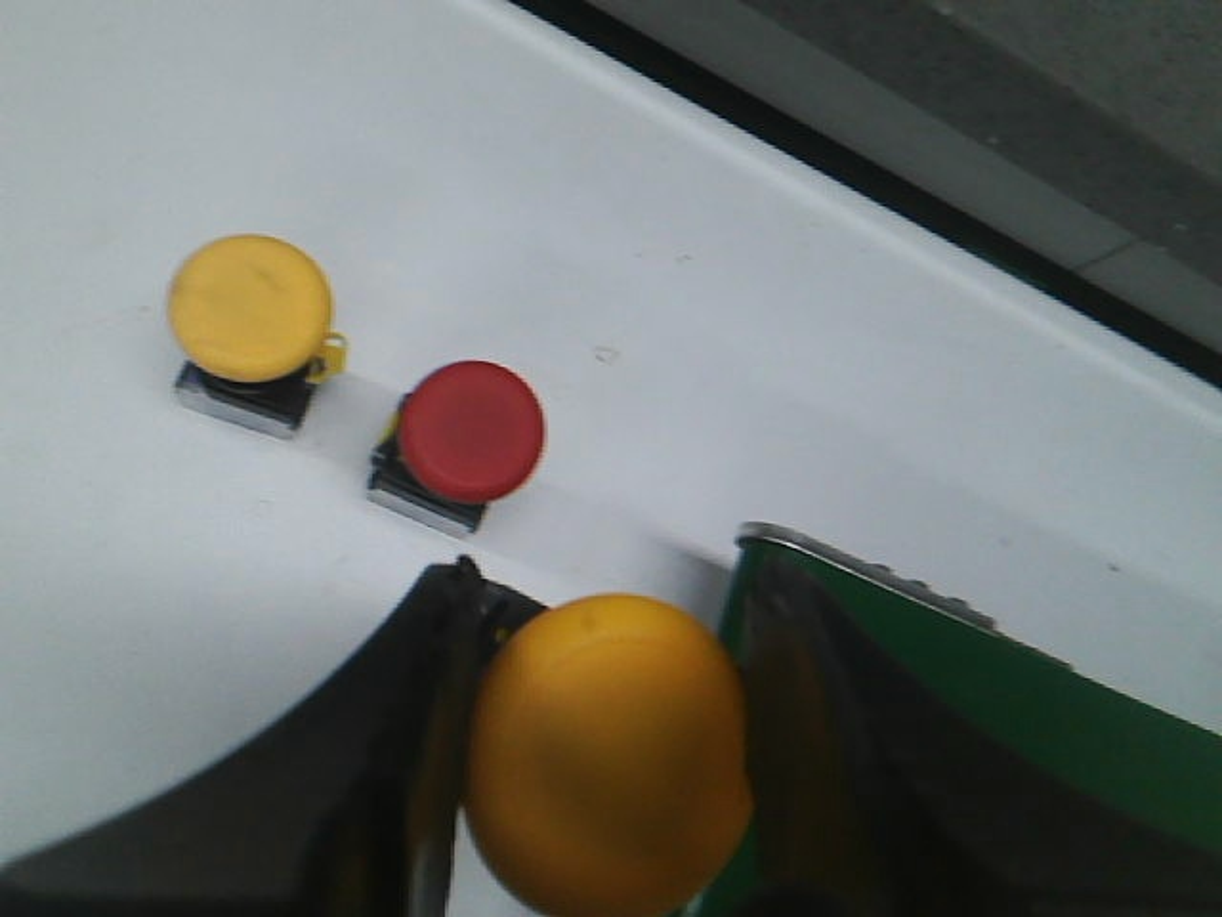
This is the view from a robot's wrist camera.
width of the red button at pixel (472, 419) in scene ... 38 mm.
